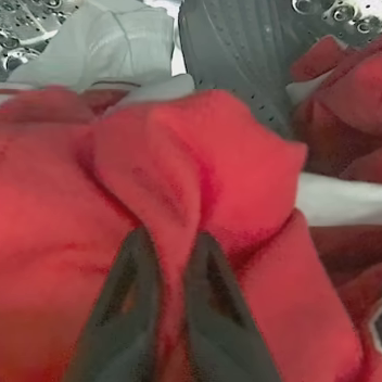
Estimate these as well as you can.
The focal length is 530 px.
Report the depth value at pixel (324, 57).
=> Roughly 23.8cm from the viewpoint.
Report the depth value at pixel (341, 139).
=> Roughly 18.6cm from the viewpoint.
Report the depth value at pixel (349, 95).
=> Roughly 17.9cm from the viewpoint.
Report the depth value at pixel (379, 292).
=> Roughly 11.9cm from the viewpoint.
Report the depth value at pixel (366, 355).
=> Roughly 10.8cm from the viewpoint.
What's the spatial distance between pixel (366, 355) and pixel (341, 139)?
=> About 9.5cm apart.
